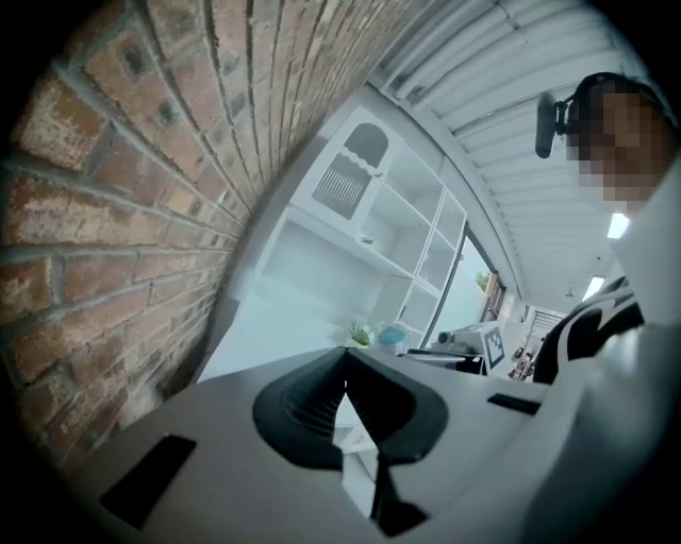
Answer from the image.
(1) Out of the surface at (461, 254) and the surface at (244, 147), which one is the farther away?
Solution: surface at (461, 254)
(2) Determine the distance from the surface at (461, 254) to the surface at (244, 147). Report lengths in meters. Just the number.
Solution: 2.516
(3) What's the depth to the surface at (422, 287) (meters)? Just the number.
Solution: 0.838
(4) Work out how far the surface at (246, 234) is from the camera's viewpoint. Report lengths in meters. Just the number.
Solution: 0.681
